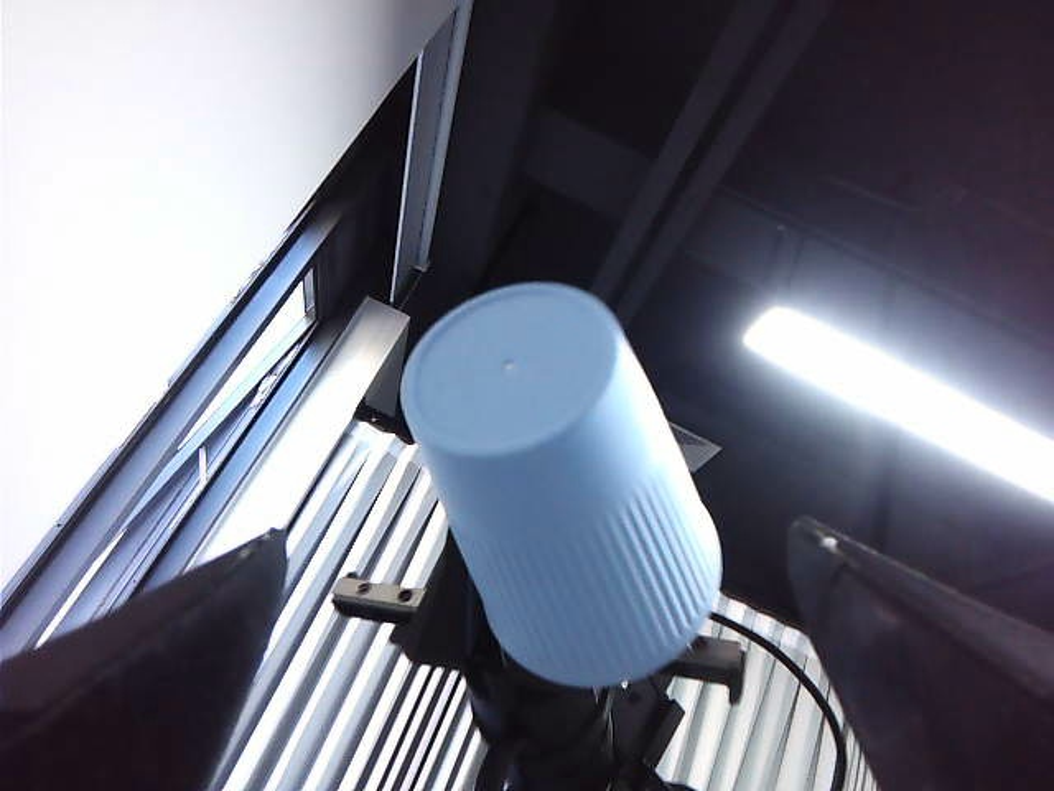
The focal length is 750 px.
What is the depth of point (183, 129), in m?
1.284
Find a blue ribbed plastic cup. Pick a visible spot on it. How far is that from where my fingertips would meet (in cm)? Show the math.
Where the fingertips would meet: pixel (538, 547), depth ≈ 13.3 cm
Blue ribbed plastic cup: pixel (583, 528), depth ≈ 19.9 cm
Forward = object depth - fingertip depth = 19.9 - 13.3 = 6.6 cm
Right of the fingertips ≈ 1.2 cm
Down from the fingertips ≈ 0.8 cm
Total distance = √(forward² + right² + down²) = √(6.6² + 1.2² + 0.8²) = 6.8 cm
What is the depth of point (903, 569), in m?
0.110
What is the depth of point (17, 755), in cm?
7.1
